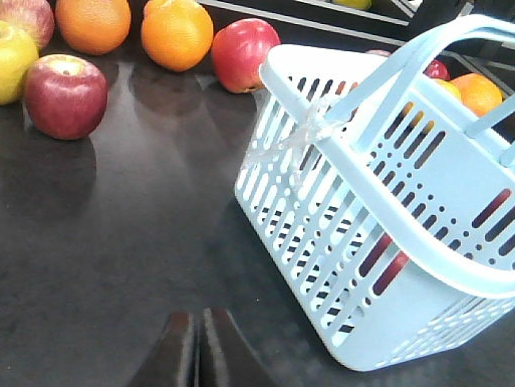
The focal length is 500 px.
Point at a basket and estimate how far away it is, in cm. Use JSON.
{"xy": [390, 210], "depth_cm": 30.6}
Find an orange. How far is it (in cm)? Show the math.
Location: (93, 25)
Edges: (58, 27), (130, 27)
Apparent size = 130 - 58 = 72 px
Physical size ~ 8.8 cm
Depth = focal length * physical size / apparent size = 500 * 8.8 / 72 = 61.1 cm
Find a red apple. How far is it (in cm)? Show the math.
Location: (66, 89)
Edges: (65, 54), (65, 139)
Apparent size = 139 - 54 = 85 px
Physical size ~ 8.2 cm
Depth = focal length * physical size / apparent size = 500 * 8.2 / 85 = 48.2 cm
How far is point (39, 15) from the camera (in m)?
0.578
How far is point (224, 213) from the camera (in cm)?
50.1
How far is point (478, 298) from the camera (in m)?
0.327
